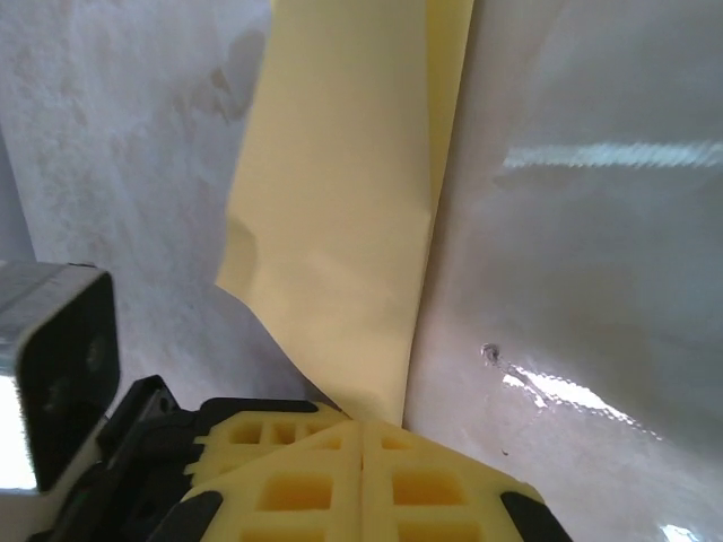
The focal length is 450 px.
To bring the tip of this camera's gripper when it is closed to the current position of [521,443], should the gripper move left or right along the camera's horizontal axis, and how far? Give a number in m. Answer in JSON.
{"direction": "right", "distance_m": 0.040}

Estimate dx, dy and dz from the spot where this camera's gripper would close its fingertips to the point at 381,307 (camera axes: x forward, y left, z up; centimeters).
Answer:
(3.0, -0.5, 2.6)

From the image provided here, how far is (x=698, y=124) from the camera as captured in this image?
7.3 cm

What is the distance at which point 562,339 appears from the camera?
98 millimetres

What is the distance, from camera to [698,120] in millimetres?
73

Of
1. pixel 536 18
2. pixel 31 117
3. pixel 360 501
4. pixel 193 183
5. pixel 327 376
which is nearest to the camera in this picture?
pixel 360 501

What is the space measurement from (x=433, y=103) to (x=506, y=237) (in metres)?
0.04

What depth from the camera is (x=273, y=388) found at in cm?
19.4

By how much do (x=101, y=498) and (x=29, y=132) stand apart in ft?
1.34

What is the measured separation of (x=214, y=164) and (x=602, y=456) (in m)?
0.17

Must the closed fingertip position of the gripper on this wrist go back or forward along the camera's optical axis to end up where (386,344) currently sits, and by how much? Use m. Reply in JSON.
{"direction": "forward", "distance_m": 0.034}

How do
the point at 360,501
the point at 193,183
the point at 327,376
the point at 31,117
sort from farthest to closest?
the point at 31,117
the point at 193,183
the point at 327,376
the point at 360,501

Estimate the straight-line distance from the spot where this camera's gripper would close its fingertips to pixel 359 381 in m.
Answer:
0.04

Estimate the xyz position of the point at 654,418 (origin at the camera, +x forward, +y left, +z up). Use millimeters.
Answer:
(88, -59, -29)

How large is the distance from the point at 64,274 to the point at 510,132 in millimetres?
109

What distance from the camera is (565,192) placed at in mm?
90

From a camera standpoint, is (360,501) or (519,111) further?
(519,111)

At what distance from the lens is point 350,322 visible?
0.409 feet

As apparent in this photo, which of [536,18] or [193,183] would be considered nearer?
[536,18]

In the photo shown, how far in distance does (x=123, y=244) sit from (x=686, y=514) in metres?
0.30

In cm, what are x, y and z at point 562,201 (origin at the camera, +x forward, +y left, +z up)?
(9.1, -4.1, 1.5)

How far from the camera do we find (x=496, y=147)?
0.321 ft

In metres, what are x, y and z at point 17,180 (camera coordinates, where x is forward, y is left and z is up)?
(0.493, 0.387, 0.108)

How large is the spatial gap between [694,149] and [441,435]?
3.71 inches

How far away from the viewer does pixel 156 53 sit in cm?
19.7

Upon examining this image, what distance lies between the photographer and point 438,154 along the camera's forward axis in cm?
10.7
